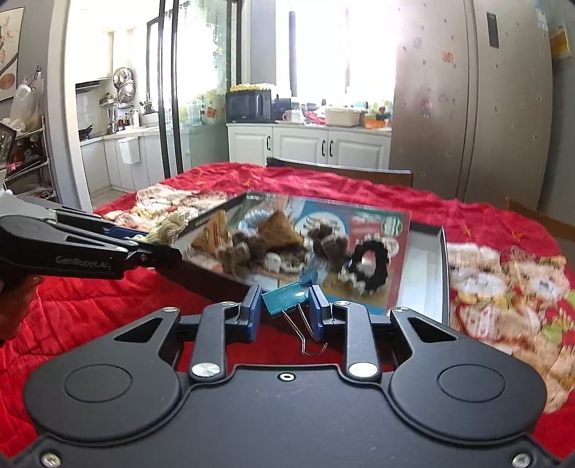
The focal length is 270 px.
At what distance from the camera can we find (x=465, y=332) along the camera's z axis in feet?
0.67

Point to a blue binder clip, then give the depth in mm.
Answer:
(309,275), 279 mm

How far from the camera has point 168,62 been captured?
151.6 centimetres

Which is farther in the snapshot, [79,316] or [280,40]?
[280,40]

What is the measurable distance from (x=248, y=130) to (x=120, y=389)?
215.8 cm

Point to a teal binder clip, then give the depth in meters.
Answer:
(283, 297), 0.134 meters

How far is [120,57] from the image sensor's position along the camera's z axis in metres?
2.77

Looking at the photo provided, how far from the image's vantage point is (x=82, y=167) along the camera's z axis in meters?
1.15

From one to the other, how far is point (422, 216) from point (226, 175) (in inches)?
17.88

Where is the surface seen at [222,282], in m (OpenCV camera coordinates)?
(-0.058, 0.051, 0.238)

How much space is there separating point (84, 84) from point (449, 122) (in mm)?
4288

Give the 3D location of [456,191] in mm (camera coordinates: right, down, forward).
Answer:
(874, -182, 1169)

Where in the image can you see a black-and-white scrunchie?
(364,264)

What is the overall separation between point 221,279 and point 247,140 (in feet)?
6.56

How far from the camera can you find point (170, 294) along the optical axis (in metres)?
0.27

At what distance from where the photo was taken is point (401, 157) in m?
1.26

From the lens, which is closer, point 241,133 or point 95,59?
point 241,133

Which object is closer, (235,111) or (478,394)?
(478,394)

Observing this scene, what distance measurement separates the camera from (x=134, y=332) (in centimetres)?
7.0

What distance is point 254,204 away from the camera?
424 mm
